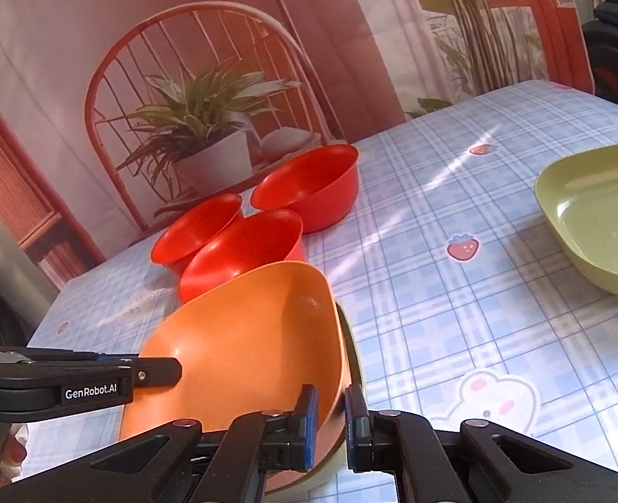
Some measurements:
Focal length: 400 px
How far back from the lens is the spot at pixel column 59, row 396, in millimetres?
Roughly 144mm.

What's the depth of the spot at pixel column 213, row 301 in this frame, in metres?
Roughly 0.238m.

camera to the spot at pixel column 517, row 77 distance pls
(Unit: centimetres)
Roughly 59.5cm.

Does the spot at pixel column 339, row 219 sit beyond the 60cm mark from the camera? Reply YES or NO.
NO.

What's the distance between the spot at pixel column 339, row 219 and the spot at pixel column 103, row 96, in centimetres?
Roughly 50.8cm.

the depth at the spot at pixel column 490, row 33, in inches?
Roughly 22.0in.

